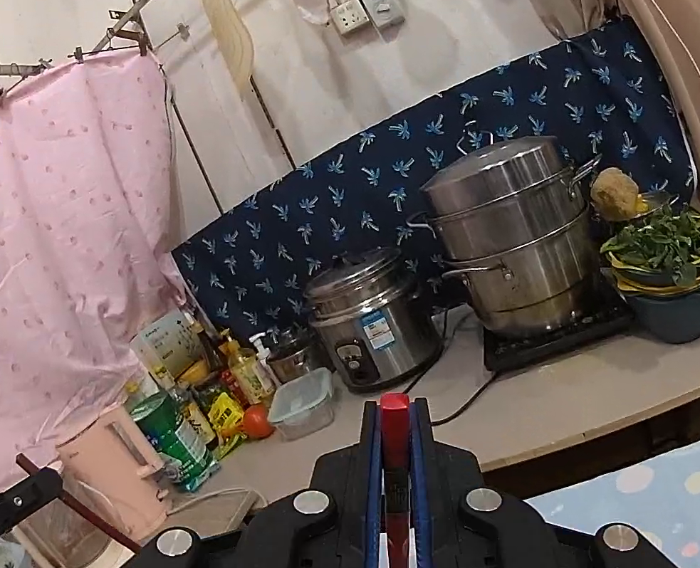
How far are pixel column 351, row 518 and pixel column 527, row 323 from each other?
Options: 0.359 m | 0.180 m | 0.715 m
0.715 m
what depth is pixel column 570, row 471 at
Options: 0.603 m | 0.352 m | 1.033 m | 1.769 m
0.603 m
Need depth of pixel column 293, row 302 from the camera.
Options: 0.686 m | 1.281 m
1.281 m
